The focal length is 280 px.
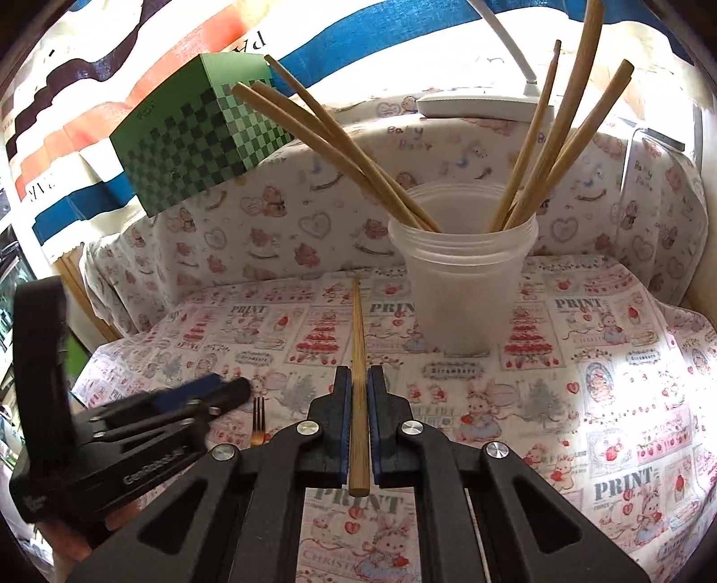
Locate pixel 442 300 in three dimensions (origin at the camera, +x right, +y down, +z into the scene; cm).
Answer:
(5.2, -0.1, 16.5)

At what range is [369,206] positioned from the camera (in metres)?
0.25

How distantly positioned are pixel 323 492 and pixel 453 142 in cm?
27.6

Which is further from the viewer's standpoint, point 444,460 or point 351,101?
point 351,101

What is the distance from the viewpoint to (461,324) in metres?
0.17

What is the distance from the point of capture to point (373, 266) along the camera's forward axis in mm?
300

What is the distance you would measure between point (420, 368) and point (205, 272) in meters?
0.32

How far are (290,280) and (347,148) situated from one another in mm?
215

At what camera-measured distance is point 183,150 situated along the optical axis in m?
0.20

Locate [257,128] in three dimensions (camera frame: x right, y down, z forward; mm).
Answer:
(-103, -178, 226)

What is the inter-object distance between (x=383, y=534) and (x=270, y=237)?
0.967 ft

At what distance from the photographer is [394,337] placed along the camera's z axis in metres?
0.22

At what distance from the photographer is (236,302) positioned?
1.063 feet

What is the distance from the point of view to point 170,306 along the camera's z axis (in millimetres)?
396

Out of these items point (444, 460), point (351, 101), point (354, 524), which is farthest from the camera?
point (351, 101)

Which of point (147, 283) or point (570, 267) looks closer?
point (570, 267)

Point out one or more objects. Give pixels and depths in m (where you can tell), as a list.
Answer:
- printed tablecloth (582, 381): 0.142 m
- translucent plastic cup (461, 278): 0.143 m
- green checkered box (196, 134): 0.188 m
- wooden chopstick (358, 340)

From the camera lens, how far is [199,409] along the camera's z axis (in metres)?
0.12
